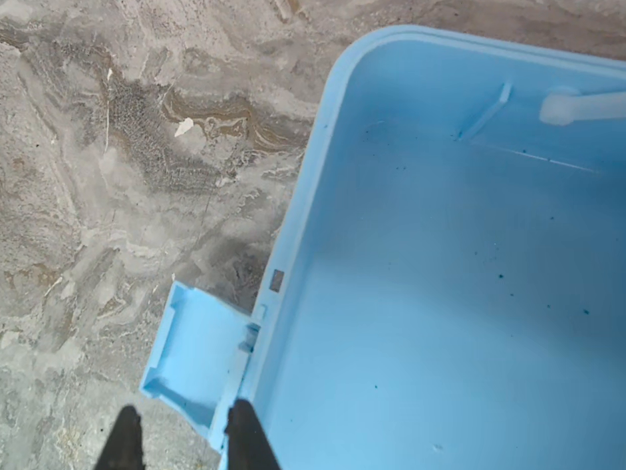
[request] Less than 450 millimetres between the lens and the latch at (191, 357)?
[reply] yes
[request] Less than 400 millimetres between the lens and the spot at pixel (122, 394)?
[reply] yes
[request] Less than 400 millimetres between the lens and the spot at pixel (209, 0)?
[reply] yes
[request] Less than 110 millimetres between the lens and the spot at pixel (97, 189)?
[reply] no
[request] Less than 100 millimetres between the lens and the spot at pixel (552, 293)?
[reply] no
